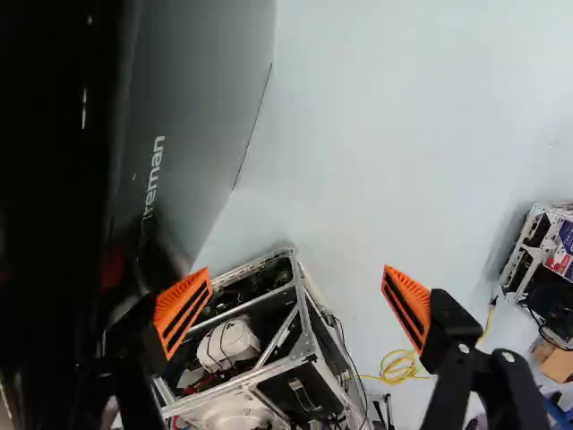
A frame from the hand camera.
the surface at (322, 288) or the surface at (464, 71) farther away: The surface at (322, 288)
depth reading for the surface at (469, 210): 104.1 cm
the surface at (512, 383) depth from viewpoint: 8.6 cm
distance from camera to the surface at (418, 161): 90.8 cm
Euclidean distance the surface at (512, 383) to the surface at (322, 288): 105.9 cm
